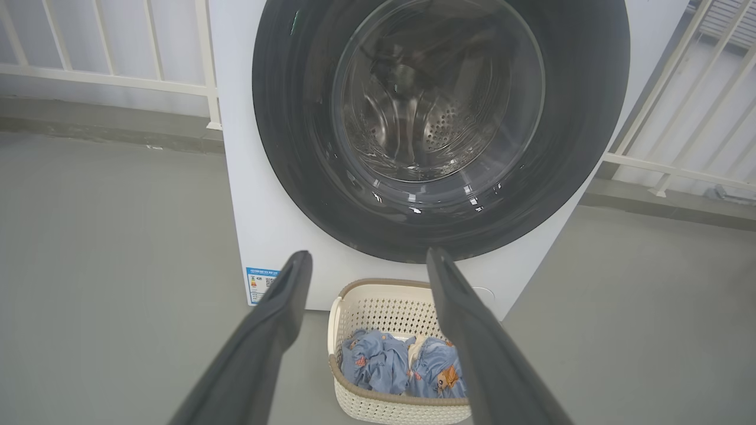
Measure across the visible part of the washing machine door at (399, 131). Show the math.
Actual size ≈ 46.7 cm
Edges: (258, 131), (612, 131)
Size in the image = 612 − 258 = 354 px
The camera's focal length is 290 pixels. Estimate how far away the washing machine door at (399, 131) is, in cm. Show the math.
Distance from the camera = focal length × actual size / size in the image = 290 × 46.7 / 354 = 38.3 cm
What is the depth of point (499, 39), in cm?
36.9
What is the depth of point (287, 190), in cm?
42.8
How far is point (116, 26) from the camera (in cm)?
99.4
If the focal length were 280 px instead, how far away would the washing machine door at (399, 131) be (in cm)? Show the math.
Distance from the camera = focal length × actual size / size in the image = 280 × 46.7 / 354 = 36.9 cm
